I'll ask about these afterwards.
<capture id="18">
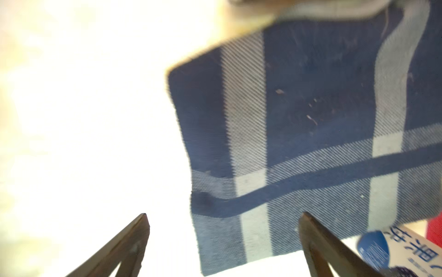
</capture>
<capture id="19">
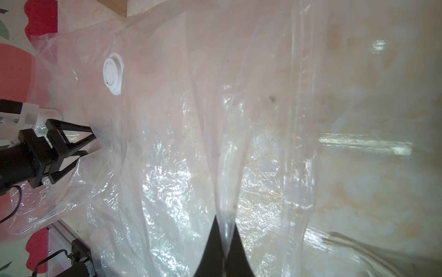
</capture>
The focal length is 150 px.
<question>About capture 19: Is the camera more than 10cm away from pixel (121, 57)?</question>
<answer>yes</answer>
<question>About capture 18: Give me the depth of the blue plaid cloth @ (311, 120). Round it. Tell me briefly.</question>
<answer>13cm.</answer>
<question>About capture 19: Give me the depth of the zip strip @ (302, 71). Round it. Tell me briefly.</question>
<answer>Estimated at 16cm.</answer>
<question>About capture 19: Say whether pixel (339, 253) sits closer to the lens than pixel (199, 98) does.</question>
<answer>yes</answer>
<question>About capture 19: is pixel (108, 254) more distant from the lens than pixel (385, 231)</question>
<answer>yes</answer>
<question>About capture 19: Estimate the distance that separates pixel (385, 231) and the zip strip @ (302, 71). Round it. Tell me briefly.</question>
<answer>roughly 15cm</answer>
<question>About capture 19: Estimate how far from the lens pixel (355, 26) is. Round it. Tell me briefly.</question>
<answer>That's 14cm.</answer>
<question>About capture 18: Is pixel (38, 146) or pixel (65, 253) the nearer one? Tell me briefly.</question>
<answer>Pixel (38, 146) is nearer.</answer>
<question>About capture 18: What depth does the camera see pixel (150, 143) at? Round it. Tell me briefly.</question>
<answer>Approximately 16cm.</answer>
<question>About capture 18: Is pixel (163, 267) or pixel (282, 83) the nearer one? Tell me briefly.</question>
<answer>Pretty sure it's pixel (282, 83).</answer>
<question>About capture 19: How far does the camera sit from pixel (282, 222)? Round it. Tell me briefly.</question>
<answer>Pixel (282, 222) sits about 17cm away.</answer>
